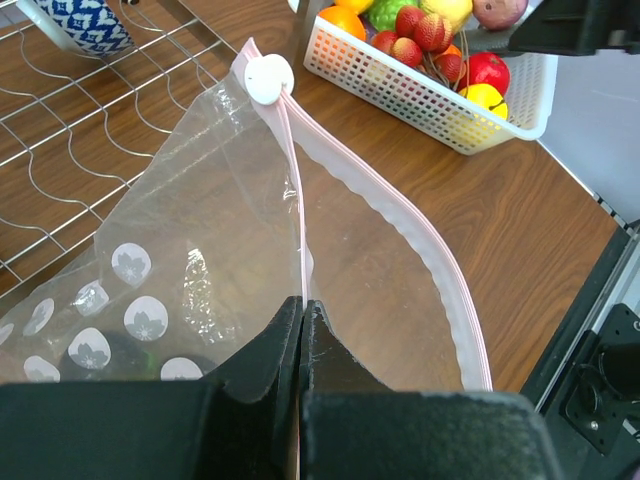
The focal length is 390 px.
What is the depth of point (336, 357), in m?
0.093
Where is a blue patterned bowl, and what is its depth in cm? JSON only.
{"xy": [83, 27], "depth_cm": 34.9}
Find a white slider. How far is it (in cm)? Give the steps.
Pixel: (270, 72)
Opposite edges: (263, 57), (275, 101)
Size in the image = √((275 − 263)² + (101 − 57)²) = 46 px
Real size ≈ 1.4 cm
Depth = focal length × real size ÷ size in the image = 390 × 1.4 ÷ 46 = 11.9 cm
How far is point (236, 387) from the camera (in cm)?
7.2
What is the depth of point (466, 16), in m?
0.543
